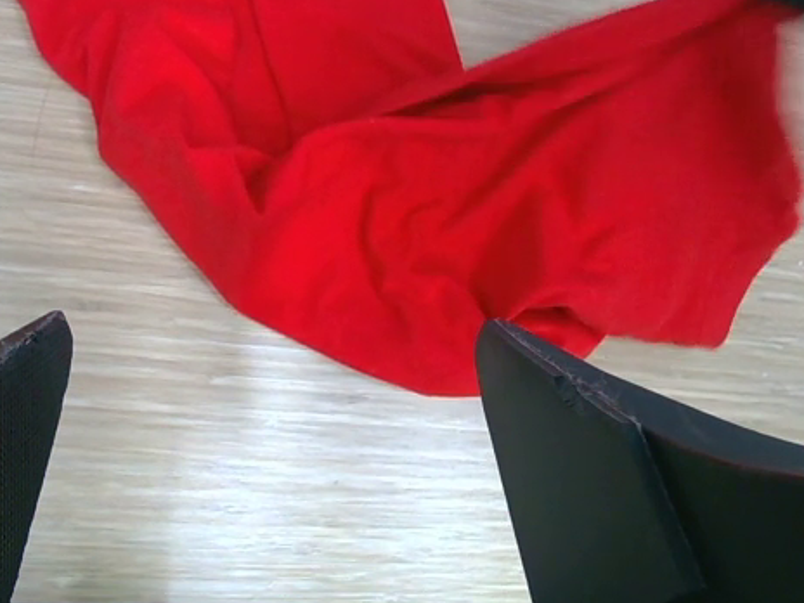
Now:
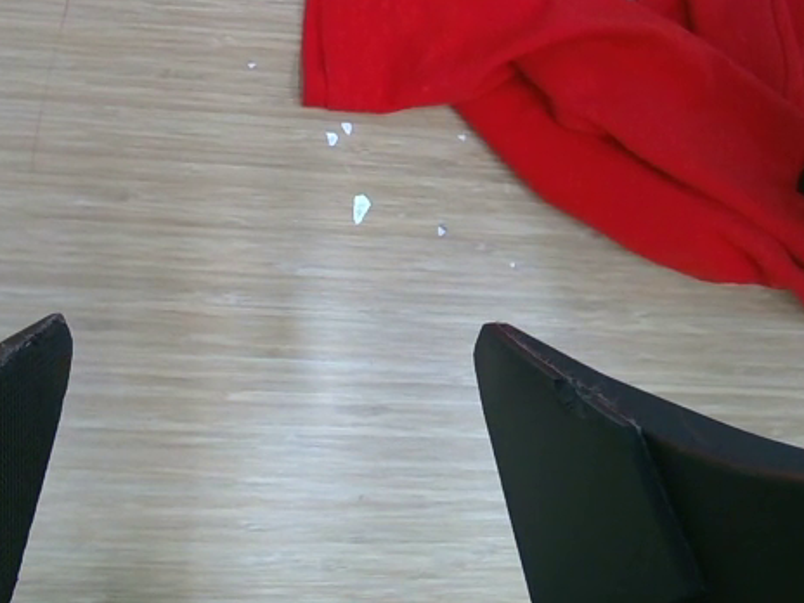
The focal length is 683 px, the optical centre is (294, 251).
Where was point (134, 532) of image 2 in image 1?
[114, 512]
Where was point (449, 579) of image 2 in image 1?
[417, 564]
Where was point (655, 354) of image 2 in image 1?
[606, 356]
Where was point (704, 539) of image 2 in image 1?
on the gripper
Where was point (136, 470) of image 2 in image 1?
[119, 449]
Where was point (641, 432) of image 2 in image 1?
on the gripper
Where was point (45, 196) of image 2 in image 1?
[44, 179]
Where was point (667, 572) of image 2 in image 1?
on the gripper
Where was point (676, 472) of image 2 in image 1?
on the gripper
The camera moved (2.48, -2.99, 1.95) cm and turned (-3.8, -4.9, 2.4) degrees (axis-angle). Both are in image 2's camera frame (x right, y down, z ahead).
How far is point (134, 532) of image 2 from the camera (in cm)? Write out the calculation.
Match in image 1: (114, 512)
Lens distortion: small
Without the rotation = (114, 512) rotated by (3.8, 4.9, -2.4) degrees = (188, 463)
Parallax in y = 463 - 532 = -69 px
Pixels from centre = 463 - 251 = 212 px
Depth = (focal length · move down - pixels from centre · move ahead) / parallax = (683 · (-2.99) - 212 · 1.95) / (-69) = (-2042.17 - 413.4) / (-69) = -2455.57 / (-69) = 35.6 cm
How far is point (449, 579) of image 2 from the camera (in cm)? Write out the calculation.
Match in image 1: (417, 564)
Lens distortion: small
Without the rotation = (417, 564) rotated by (3.8, 4.9, -2.4) degrees = (486, 510)
Parallax in y = 510 - 579 = -69 px
Pixels from centre = 510 - 251 = 259 px
Depth = (focal length · move down - pixels from centre · move ahead) / parallax = (683 · (-2.99) - 259 · 1.95) / (-69) = (-2042.17 - 505.05) / (-69) = -2547.22 / (-69) = 36.9 cm
